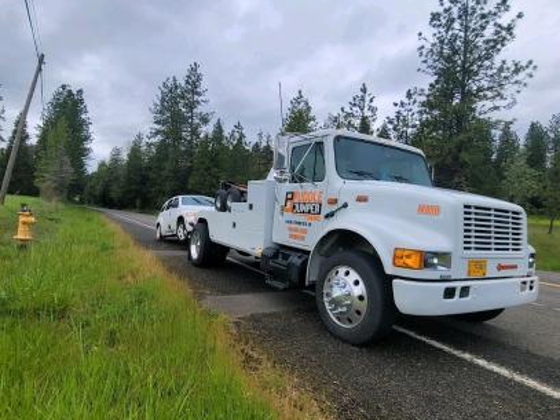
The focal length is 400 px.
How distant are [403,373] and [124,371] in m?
2.33

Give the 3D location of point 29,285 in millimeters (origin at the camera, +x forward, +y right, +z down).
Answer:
(4123, -2717, 820)

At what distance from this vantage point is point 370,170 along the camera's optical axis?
5.38 metres

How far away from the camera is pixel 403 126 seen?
2854 cm

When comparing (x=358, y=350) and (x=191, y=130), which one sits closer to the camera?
(x=358, y=350)

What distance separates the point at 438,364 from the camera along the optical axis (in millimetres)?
3785

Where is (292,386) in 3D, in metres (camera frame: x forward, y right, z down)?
(3.03, 0.09, 1.35)

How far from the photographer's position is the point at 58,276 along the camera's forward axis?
197 inches

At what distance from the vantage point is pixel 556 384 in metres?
3.52

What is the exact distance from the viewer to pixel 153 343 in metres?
3.18

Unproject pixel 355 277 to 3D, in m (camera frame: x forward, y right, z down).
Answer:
(4.22, 0.79, 0.71)

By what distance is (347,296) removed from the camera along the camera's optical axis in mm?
4213

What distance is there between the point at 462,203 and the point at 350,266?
127 centimetres

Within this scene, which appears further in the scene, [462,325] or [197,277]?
[197,277]

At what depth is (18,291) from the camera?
392 cm

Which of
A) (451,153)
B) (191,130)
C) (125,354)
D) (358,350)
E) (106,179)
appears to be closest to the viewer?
(125,354)

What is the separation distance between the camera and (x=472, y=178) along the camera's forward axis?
29347 mm

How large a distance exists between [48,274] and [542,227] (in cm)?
4362

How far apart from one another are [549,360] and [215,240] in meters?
5.52

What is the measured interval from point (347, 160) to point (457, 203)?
1.67 metres

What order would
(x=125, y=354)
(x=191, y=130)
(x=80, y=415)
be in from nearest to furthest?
(x=80, y=415) < (x=125, y=354) < (x=191, y=130)

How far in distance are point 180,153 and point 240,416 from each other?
187ft

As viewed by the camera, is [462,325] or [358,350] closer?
[358,350]
